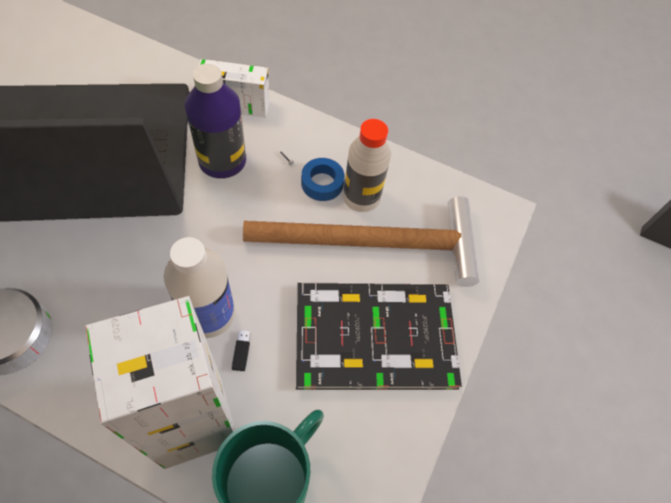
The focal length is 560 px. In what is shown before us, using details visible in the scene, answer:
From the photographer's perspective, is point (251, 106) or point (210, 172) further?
point (251, 106)

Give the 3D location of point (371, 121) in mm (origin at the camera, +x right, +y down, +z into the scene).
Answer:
(38, -140, 598)

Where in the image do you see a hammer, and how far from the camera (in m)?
[383, 237], 0.648 m

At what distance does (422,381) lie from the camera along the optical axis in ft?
1.902

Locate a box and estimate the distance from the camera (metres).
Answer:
[159,383], 0.368 metres

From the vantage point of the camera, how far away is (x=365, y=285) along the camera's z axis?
62.9cm

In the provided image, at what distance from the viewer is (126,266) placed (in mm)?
634

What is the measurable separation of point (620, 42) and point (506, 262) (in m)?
2.013

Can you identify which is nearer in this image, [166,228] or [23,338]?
[23,338]

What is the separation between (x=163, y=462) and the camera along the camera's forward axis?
506mm

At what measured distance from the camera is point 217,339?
59.9 centimetres

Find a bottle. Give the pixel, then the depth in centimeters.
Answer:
[366, 167], 61.4 centimeters

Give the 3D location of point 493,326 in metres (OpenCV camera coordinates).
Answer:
(0.453, 0.215, 1.592)

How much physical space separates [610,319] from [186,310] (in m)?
1.541

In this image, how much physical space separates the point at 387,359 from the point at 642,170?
67.14 inches

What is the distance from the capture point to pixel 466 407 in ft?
4.834

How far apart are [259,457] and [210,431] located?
0.092 m

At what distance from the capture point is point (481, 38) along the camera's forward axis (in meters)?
2.189

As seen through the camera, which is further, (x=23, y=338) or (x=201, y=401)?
(x=23, y=338)

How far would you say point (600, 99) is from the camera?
2.068 meters
